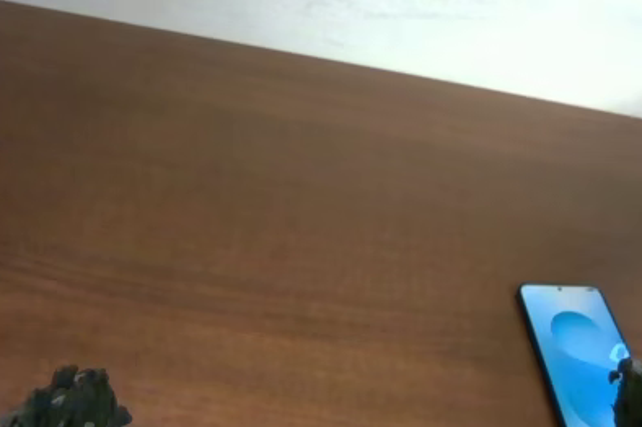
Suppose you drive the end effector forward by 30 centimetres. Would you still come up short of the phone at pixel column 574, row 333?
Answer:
No
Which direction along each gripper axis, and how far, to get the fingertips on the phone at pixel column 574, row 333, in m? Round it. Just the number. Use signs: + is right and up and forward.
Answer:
(0.16, -0.20, 0.26)
